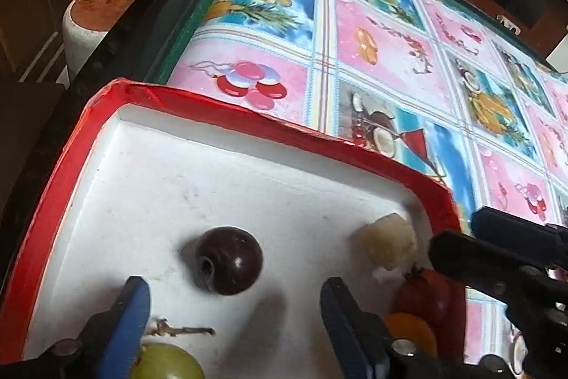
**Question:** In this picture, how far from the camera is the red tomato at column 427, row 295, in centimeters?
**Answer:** approximately 13.2cm

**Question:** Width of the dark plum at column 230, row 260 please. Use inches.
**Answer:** approximately 1.0in

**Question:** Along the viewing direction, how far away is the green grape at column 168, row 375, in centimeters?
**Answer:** approximately 10.0cm

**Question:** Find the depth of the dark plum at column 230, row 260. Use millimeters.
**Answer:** approximately 122mm

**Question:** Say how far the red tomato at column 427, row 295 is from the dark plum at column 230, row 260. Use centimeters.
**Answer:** approximately 9.6cm

